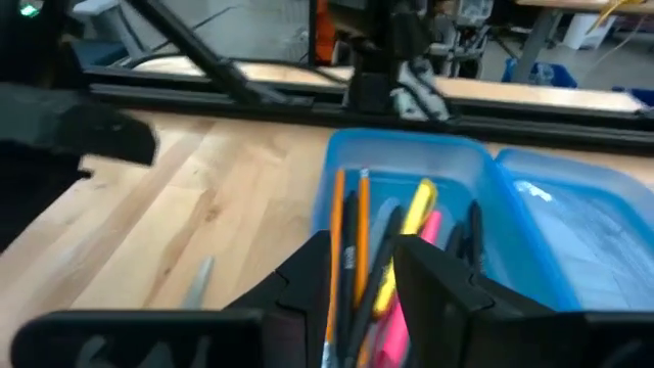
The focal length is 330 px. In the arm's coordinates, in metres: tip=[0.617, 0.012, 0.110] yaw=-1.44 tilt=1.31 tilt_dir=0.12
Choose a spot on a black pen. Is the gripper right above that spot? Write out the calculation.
Black pen: at (384, 255)
Spot straight below the gripper: below the image
Gap right in the image ~ 0.029 m
Gap up in the image ~ 0.075 m
Image right, in the arm's axes = (cos(yaw), sin(yaw)) = (cos(-1.44), sin(-1.44)) = (0.130, -0.991)
Image up, in the arm's axes = (-sin(yaw), cos(yaw)) = (0.991, 0.130)
Move = gap right * image right + gap up * image up = 0.029 * (0.130, -0.991) + 0.075 * (0.991, 0.130) = (0.078, -0.019) m
Target = tip + move = (0.617, 0.012) + (0.078, -0.019) = (0.695, -0.007) m
Length of the move = sqrt(0.078**2 + (-0.019)**2) = 0.080 m
Lined up (within 0.02 m)? 0.080 >= 0.02, so no
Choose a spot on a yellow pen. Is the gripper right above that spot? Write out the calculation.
Yellow pen: at (423, 202)
Spot straight below the gripper: below the image
Gap right in the image ~ 0.067 m
Gap up in the image ~ 0.129 m
Image right, in the arm's axes = (cos(yaw), sin(yaw)) = (cos(-1.44), sin(-1.44)) = (0.130, -0.991)
Image up, in the arm's axes = (-sin(yaw), cos(yaw)) = (0.991, 0.130)
Move = gap right * image right + gap up * image up = 0.067 * (0.130, -0.991) + 0.129 * (0.991, 0.130) = (0.137, -0.050) m
Target = tip + move = (0.617, 0.012) + (0.137, -0.050) = (0.754, -0.038) m
Length of the move = sqrt(0.137**2 + (-0.050)**2) = 0.146 m
Lined up (within 0.02 m)? 0.146 >= 0.02, so no
